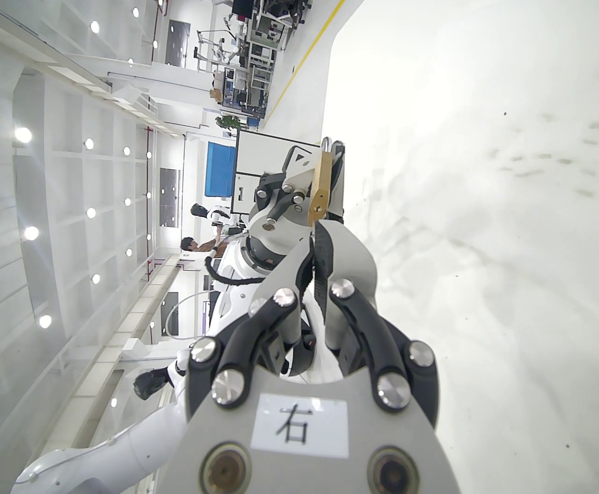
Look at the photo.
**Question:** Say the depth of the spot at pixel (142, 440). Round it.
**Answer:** about 0.4 metres

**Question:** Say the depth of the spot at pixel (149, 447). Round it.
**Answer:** about 0.4 metres

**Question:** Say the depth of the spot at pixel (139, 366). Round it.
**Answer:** about 4.4 metres

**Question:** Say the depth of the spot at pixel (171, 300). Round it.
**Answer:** about 6.1 metres

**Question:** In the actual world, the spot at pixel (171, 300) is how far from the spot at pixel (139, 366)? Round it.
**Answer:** about 2.0 metres

